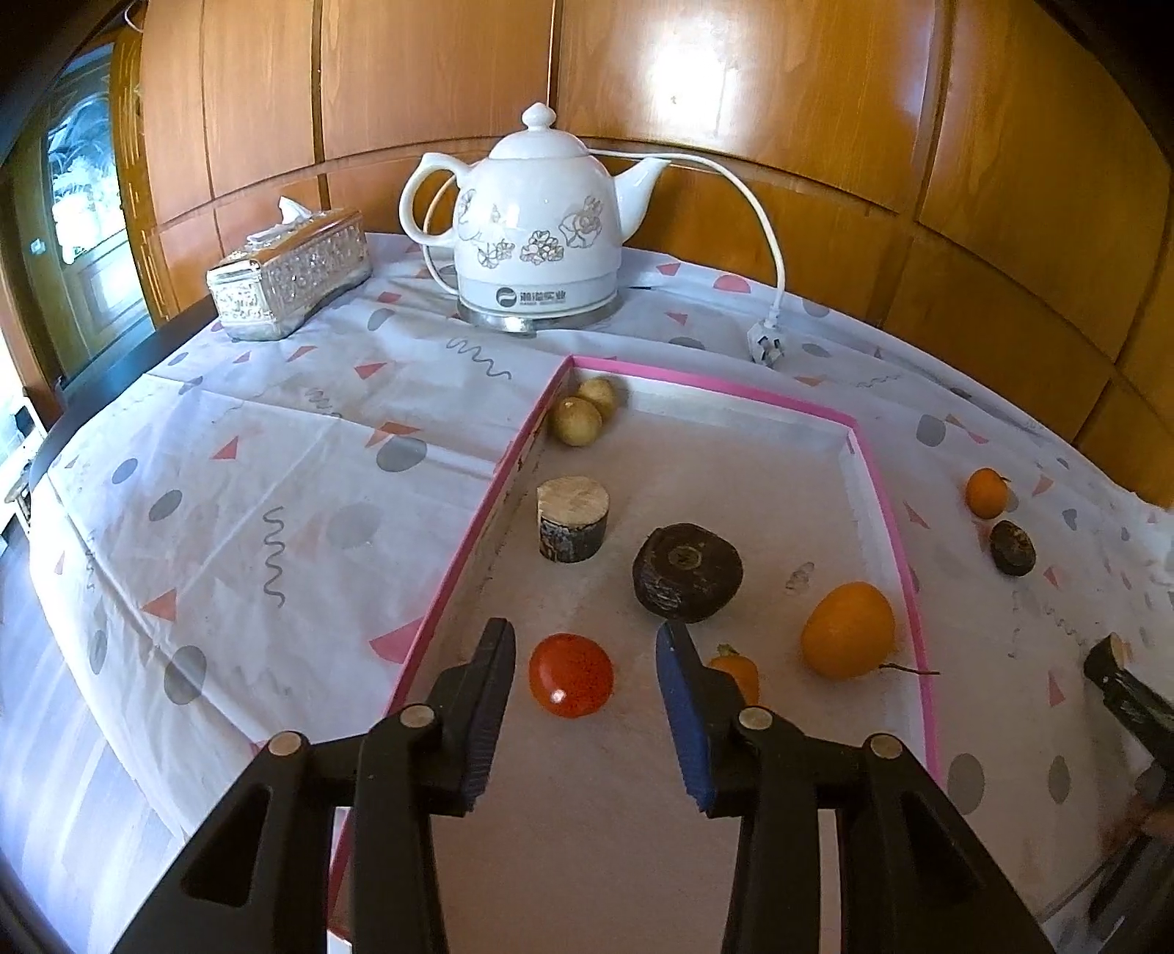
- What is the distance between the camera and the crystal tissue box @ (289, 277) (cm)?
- About 34 centimeters
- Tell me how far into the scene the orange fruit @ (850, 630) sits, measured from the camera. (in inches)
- About 6 inches
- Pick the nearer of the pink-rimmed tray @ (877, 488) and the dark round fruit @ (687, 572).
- The dark round fruit
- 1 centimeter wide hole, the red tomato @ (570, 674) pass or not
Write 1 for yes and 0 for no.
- 0
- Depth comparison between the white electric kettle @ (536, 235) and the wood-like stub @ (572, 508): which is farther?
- The white electric kettle
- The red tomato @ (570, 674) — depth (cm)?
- About 14 centimeters
